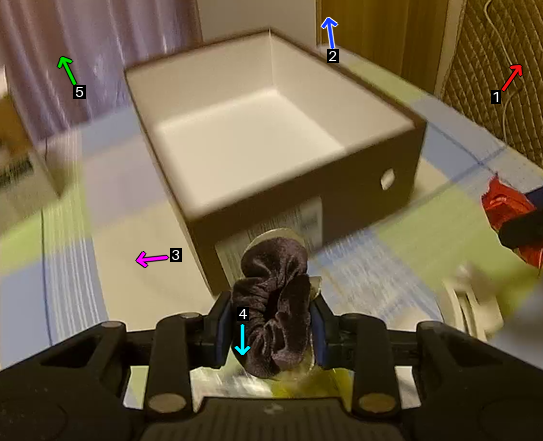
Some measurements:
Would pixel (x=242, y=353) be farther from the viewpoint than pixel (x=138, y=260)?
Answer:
No.
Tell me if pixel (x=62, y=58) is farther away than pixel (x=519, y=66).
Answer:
Yes.
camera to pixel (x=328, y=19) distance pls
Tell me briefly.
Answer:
It's about 68.8 cm away.
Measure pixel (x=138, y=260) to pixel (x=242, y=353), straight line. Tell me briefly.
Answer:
Straight line: 26.9 cm.
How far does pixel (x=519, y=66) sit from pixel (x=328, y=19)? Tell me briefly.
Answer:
About 50.3 cm.
